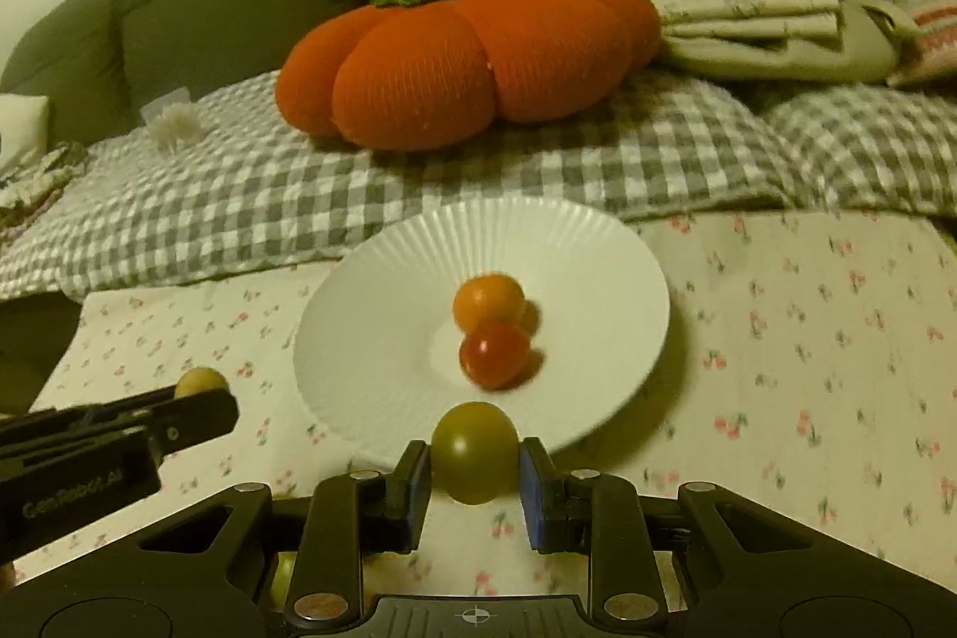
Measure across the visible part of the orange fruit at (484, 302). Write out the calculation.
Actual span ~ 4.2 cm
Edge pixels: (452, 308), (524, 296)
Apparent span = sqrt((524 - 452)**2 + (308 - 296)**2) = 73 px
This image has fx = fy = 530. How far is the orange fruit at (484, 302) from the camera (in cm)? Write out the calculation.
Distance from the camera = focal length * actual span / apparent span = 530 * 4.2 / 73 = 30.5 cm
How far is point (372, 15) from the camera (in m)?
0.405
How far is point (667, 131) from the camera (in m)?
0.382
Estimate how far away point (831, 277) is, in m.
0.291
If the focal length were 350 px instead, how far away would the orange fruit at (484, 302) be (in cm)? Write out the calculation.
Distance from the camera = focal length * actual span / apparent span = 350 * 4.2 / 73 = 20.1 cm
